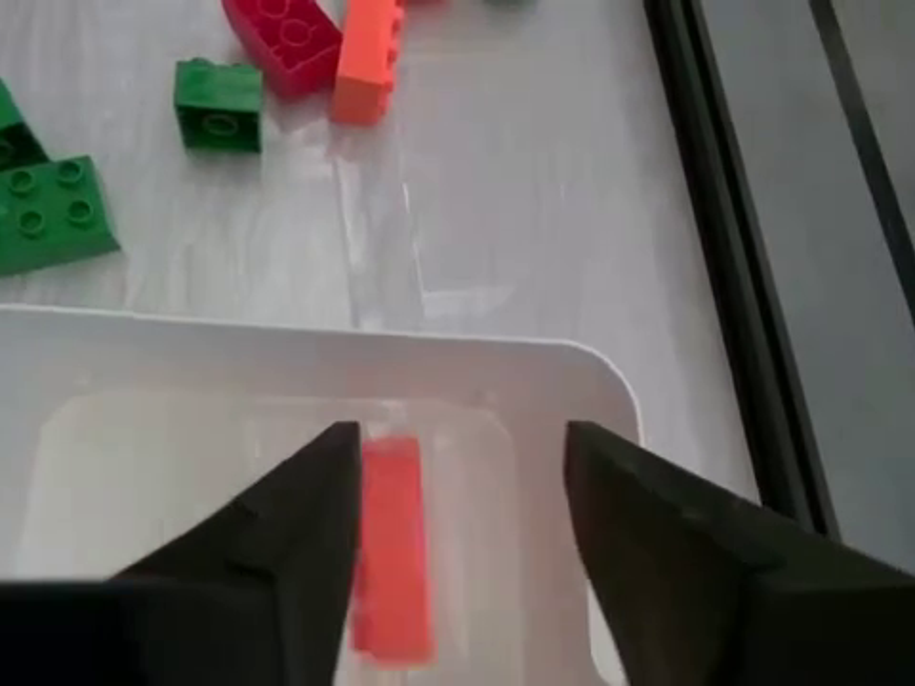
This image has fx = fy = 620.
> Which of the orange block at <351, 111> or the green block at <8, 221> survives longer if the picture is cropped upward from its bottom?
the orange block
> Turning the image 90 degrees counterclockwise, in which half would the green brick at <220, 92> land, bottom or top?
bottom
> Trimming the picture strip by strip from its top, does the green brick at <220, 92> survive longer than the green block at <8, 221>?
no
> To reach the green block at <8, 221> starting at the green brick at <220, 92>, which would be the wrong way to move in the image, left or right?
right
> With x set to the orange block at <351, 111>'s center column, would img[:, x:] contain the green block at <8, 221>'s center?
no
